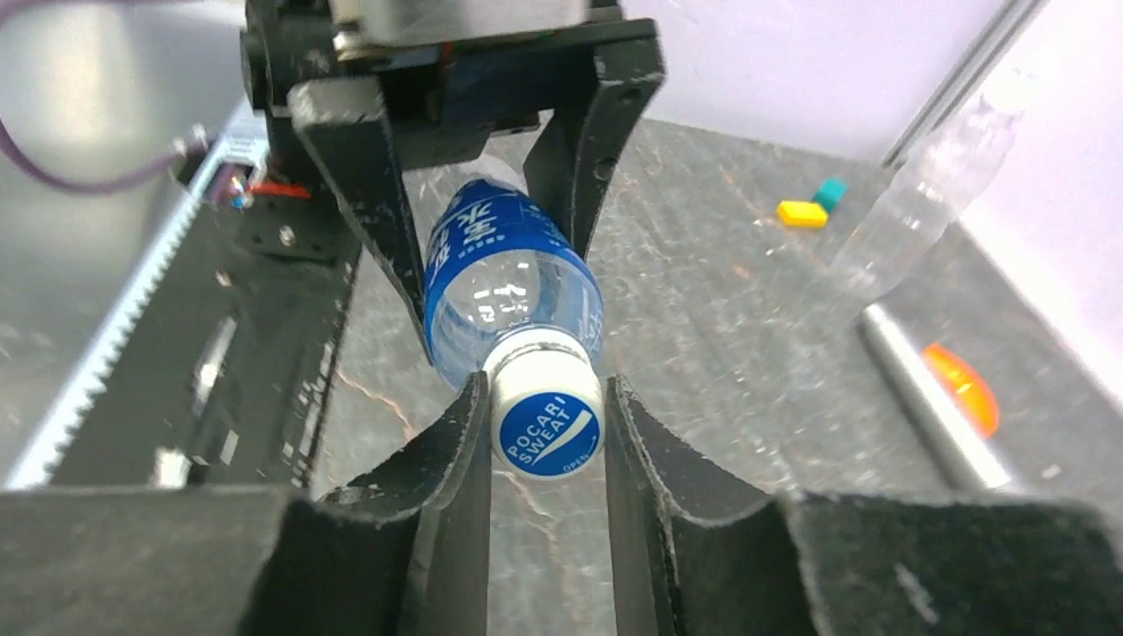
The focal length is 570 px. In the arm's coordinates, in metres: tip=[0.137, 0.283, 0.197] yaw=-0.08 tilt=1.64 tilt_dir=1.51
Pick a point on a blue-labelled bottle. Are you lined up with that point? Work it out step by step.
Blue-labelled bottle: pixel (513, 294)
Where the gripper would land if lowered vertically: (552, 384)
Error right in the picture ≈ -0.013 m
Error up in the picture ≈ 0.031 m
Picture right, in the arm's axes = (cos(yaw), sin(yaw)) = (cos(-0.08), sin(-0.08)) = (0.997, -0.080)
Picture up, in the arm's axes = (-sin(yaw), cos(yaw)) = (0.080, 0.997)
Move = error right · picture right + error up · picture up = -0.013 · (0.997, -0.080) + 0.031 · (0.080, 0.997) = (-0.010, 0.032) m
Goal = tip + move = (0.137, 0.283) + (-0.010, 0.032) = (0.127, 0.315) m
Length of the move = √((-0.010)² + 0.032²) = 0.034 m
Lined up (within 0.02 m)? 0.034 ≥ 0.02, so no
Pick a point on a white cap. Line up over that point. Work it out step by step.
White cap: pixel (547, 396)
Where the gripper would land if lowered vertically: (552, 384)
Error right in the picture ≈ -0.005 m
Error up in the picture ≈ -0.013 m
Picture right, in the arm's axes = (cos(yaw), sin(yaw)) = (cos(-0.08), sin(-0.08)) = (0.997, -0.080)
Picture up, in the arm's axes = (-sin(yaw), cos(yaw)) = (0.080, 0.997)
Move = error right · picture right + error up · picture up = -0.005 · (0.997, -0.080) + (-0.013) · (0.080, 0.997) = (-0.006, -0.013) m
Goal = tip + move = (0.137, 0.283) + (-0.006, -0.013) = (0.131, 0.270) m
Length of the move = √((-0.006)² + (-0.013)²) = 0.014 m
Lined up before moving (within 0.02 m)? 0.014 < 0.02, so yes
